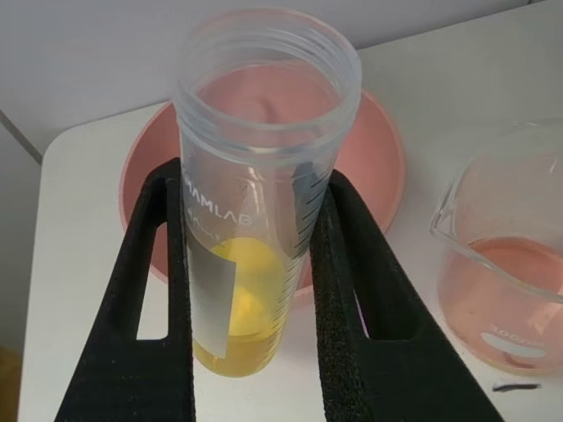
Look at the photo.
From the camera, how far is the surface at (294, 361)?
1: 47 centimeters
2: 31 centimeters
2: 31 centimeters
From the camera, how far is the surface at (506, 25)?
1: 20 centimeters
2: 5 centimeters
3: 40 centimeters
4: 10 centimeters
3: 40 centimeters
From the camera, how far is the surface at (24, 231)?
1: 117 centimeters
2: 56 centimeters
2: 56 centimeters
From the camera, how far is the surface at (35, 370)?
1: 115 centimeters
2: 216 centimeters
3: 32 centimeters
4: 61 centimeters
3: 32 centimeters
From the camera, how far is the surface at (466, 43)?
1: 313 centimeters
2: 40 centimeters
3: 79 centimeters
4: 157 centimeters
2: 40 centimeters
